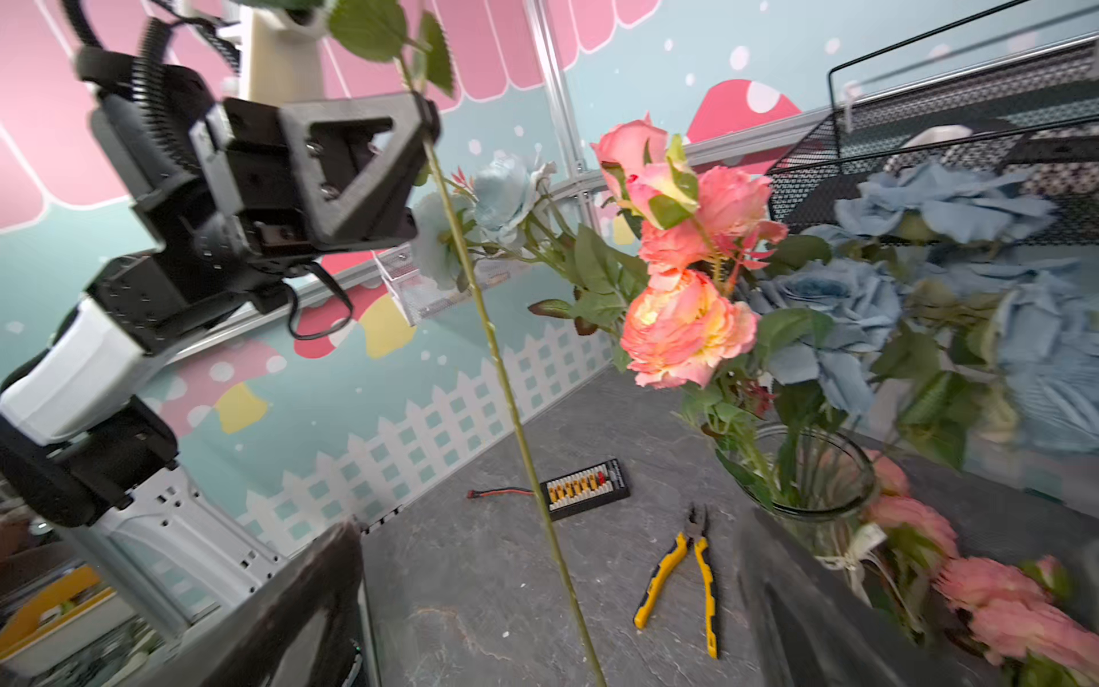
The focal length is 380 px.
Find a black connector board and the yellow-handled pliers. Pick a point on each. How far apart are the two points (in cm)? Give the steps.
Black connector board: pixel (589, 488), depth ≈ 63.1 cm
Yellow-handled pliers: pixel (692, 533), depth ≈ 50.9 cm
Gap in the image plane ≈ 12.1 cm
Depth gap = 63.1 − 50.9 = 12.2 cm
Total distance = √(gap in the image plane² + depth gap²) = √(12.1² + 12.2²) = 17.2 cm
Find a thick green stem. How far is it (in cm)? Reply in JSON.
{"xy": [429, 146], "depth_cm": 18.7}
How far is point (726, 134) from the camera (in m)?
0.584
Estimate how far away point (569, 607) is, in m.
0.495
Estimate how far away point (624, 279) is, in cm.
29.4
